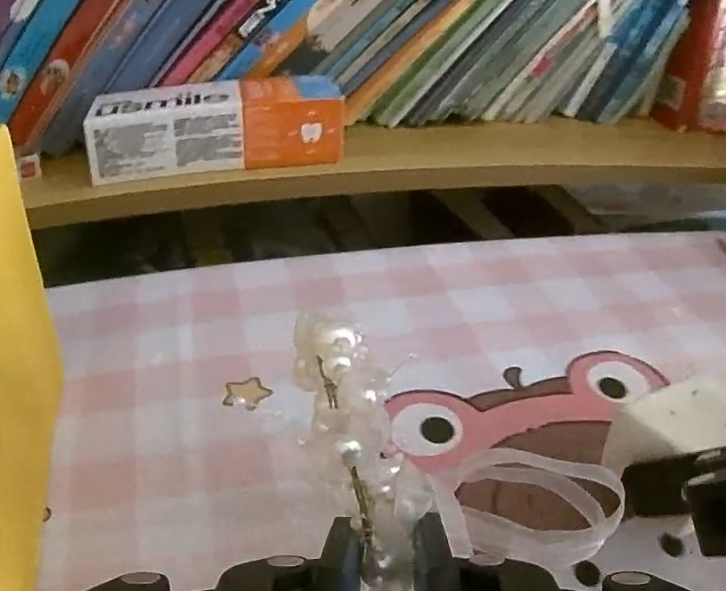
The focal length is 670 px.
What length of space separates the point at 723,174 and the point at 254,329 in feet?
1.17

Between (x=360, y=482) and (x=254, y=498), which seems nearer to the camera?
(x=360, y=482)

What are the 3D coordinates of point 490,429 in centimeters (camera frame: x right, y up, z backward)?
(5.1, -5.3, -25.9)

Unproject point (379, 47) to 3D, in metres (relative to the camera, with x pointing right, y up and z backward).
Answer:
(0.010, 0.162, -0.414)

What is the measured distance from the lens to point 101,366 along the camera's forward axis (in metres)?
0.29

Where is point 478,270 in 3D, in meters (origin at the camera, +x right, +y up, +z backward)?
(0.063, 0.014, -0.362)

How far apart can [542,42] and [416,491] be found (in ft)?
1.25

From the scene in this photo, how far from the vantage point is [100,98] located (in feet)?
1.20

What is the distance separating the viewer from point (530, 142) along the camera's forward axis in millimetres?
429

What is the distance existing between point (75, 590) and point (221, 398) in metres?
0.10

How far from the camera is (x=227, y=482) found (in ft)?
0.76

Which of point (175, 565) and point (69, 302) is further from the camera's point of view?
point (69, 302)

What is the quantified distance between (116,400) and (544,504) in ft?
0.59

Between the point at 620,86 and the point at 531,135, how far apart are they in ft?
0.31

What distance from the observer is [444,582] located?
94 mm

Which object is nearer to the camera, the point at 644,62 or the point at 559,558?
the point at 559,558

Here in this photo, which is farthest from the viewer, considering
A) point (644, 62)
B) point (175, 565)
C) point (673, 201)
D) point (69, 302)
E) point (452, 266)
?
point (673, 201)

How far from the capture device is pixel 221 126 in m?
0.35

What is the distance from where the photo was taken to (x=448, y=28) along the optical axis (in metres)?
0.41

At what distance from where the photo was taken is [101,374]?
28.0 centimetres

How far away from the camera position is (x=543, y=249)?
385mm

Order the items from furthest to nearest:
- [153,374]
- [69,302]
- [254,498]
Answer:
[69,302] → [153,374] → [254,498]

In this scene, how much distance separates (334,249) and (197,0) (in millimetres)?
218
